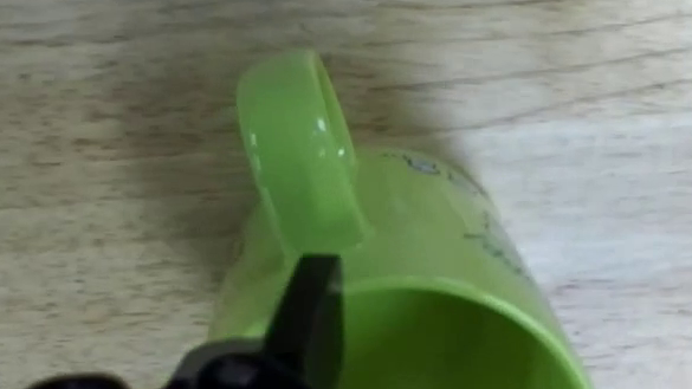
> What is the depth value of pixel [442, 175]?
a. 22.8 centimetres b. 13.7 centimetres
a
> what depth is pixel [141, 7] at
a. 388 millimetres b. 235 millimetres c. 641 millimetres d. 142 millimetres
b
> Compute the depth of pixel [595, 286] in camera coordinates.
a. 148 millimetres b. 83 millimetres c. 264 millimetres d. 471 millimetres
c
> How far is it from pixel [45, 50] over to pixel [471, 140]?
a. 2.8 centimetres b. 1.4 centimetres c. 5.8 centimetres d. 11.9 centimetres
d
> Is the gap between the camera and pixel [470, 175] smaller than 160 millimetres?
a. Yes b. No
b
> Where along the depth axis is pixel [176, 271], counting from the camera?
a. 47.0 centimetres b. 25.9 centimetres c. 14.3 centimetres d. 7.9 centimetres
b
